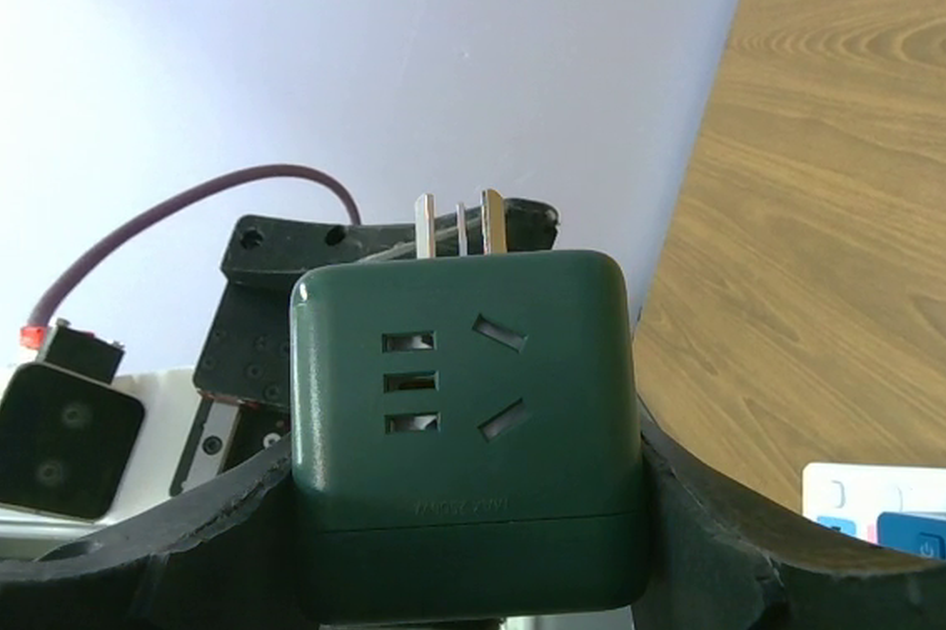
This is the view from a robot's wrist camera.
> Is the measured width of the plug above 8cm? Answer yes or no.
no
> depth check: moving the plug to the prongs, does it go closer to the camera or farther from it?
farther
> To put the plug at the prongs, which way in the frame must it move? Answer with up or down.
up
